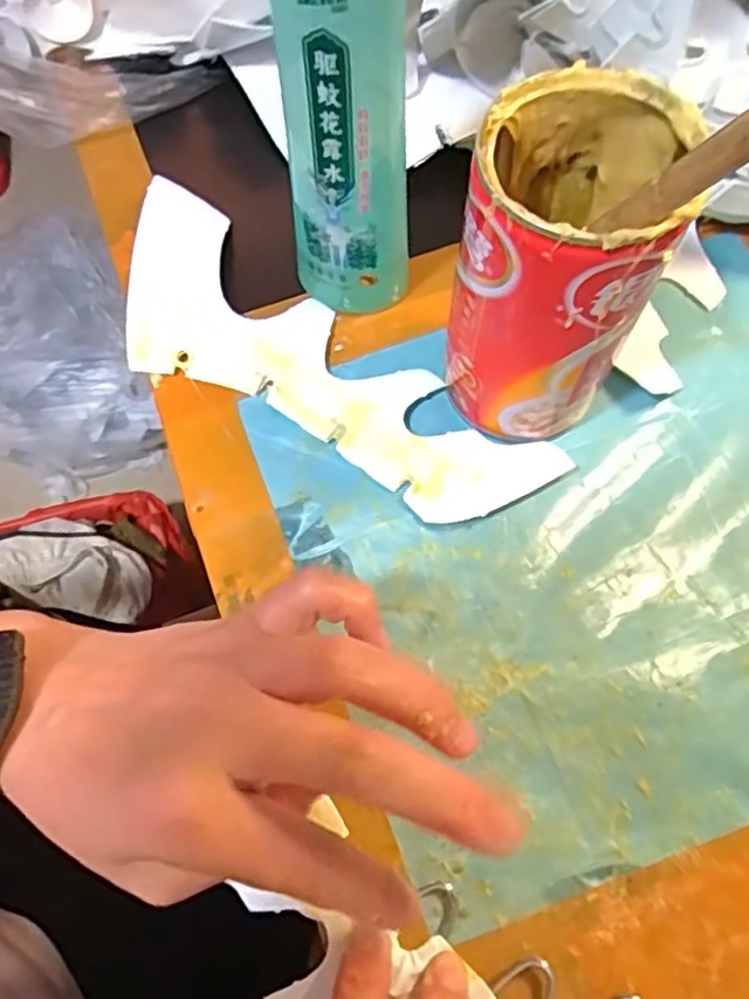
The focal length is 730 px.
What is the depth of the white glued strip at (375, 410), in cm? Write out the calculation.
Edges: (142, 203), (548, 485)
True size ≈ 20.9 cm
Size in the image = sqrt((548 - 142)^2 + (485 - 203)^2) = 494 px
Distance = focal length * true size / size in the image = 730 * 20.9 / 494 = 30.9 cm
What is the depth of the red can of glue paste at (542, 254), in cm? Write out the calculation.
Edges: (599, 67), (547, 439)
True size ≈ 13.0 cm
Size in the image = sqrt((599 - 547)^2 + (439 - 67)^2) = 376 px
Distance = focal length * true size / size in the image = 730 * 13.0 / 376 = 25.2 cm
